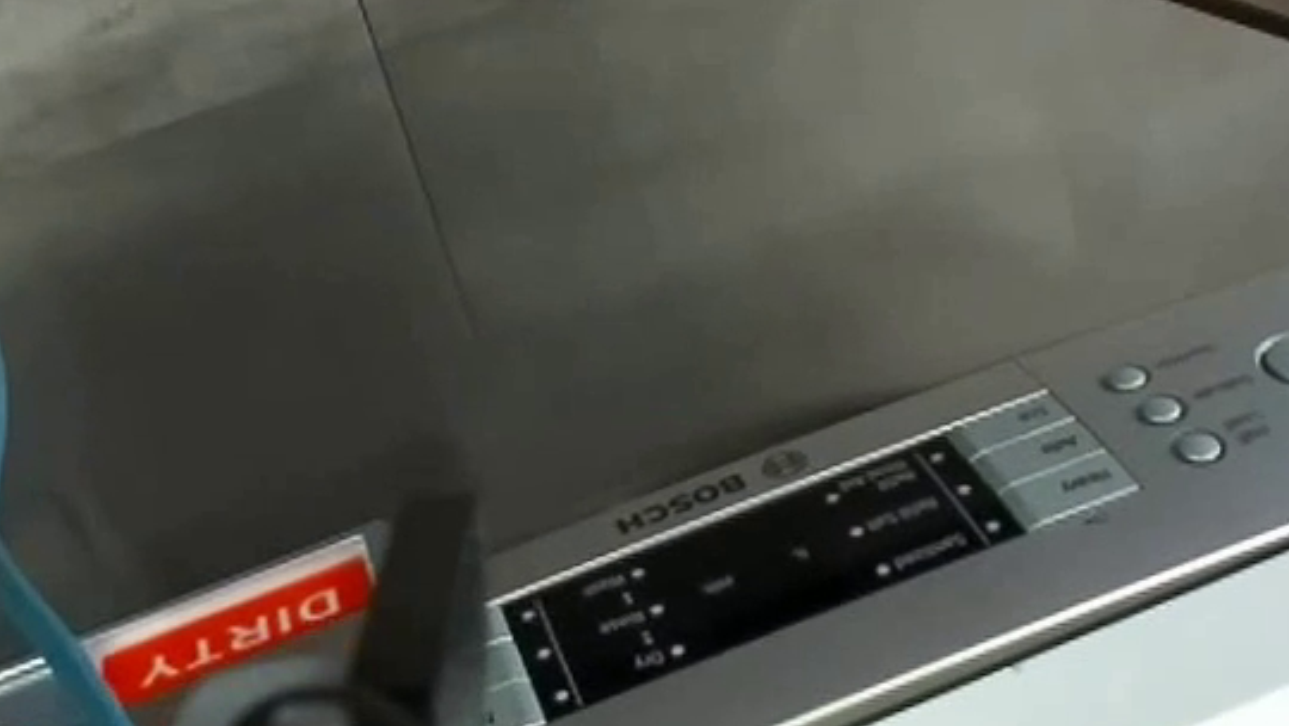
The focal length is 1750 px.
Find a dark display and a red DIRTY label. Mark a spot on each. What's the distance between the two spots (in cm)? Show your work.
Dark display: at (891, 519), depth ≈ 40.9 cm
Red DIRTY label: at (278, 614), depth ≈ 44.0 cm
Difference across the image ≈ 15.2 cm
Depth difference = 44.0 − 40.9 = 3.1 cm
Distance = √(difference across the image² + depth difference²) = √(15.2² + 3.1²) = 15.5 cm
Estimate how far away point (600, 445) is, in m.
0.51
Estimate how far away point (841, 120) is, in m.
0.70
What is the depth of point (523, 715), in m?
0.38
